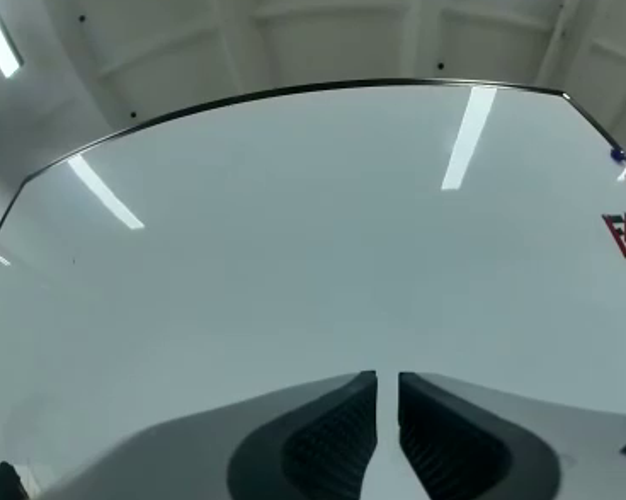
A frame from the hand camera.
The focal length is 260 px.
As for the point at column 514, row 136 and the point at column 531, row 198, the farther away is the point at column 514, row 136.
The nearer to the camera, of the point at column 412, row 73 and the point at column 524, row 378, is the point at column 524, row 378.
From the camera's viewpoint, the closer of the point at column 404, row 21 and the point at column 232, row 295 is the point at column 232, row 295.
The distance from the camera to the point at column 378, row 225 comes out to 8.4 inches.
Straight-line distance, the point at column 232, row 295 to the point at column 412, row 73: 103.9 inches.
